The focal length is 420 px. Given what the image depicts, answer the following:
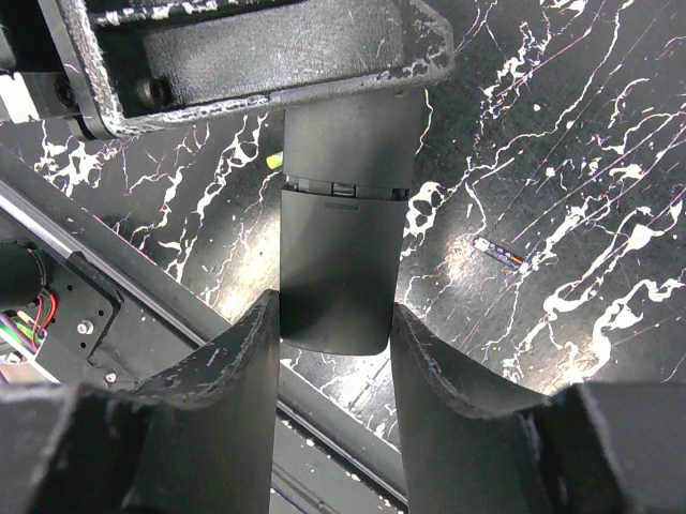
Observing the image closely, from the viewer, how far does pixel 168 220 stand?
37.9cm

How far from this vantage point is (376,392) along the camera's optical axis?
359 mm

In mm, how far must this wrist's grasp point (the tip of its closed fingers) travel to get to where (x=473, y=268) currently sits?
209

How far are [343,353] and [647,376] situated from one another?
0.956ft

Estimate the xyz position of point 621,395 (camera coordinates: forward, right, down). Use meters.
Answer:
(0.034, 0.022, 0.011)

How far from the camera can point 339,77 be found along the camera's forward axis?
0.099 m

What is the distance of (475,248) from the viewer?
1.079 ft

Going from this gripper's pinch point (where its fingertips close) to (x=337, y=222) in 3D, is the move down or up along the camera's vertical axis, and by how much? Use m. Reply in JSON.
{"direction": "up", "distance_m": 0.031}

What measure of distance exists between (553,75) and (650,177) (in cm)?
10.1

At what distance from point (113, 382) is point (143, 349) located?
0.158 ft

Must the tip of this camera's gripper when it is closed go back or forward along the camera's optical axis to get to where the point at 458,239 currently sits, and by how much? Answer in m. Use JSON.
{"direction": "forward", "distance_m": 0.182}

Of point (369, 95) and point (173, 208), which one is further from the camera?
point (173, 208)

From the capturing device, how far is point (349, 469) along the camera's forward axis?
1.222 ft

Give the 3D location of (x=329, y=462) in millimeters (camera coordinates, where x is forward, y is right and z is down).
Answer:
(374, -16, 180)

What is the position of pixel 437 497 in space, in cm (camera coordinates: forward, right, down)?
(7.7, 1.7, 4.4)

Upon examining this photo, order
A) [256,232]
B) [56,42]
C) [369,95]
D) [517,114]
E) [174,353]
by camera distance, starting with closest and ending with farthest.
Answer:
[56,42], [369,95], [517,114], [256,232], [174,353]

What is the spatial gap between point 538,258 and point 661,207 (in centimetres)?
9.1

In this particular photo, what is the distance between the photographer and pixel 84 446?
1.32 inches

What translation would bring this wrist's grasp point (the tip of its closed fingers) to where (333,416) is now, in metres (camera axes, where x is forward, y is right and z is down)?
(0.223, -0.010, 0.118)

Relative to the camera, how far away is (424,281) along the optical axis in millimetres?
340

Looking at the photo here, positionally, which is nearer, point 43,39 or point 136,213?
point 43,39

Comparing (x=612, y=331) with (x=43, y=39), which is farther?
(x=612, y=331)

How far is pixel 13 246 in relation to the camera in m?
0.380

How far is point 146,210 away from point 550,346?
0.365 metres

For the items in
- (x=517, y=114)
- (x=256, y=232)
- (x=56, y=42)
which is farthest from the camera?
(x=256, y=232)

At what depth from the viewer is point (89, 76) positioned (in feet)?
0.299

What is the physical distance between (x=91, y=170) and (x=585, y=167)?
424 mm
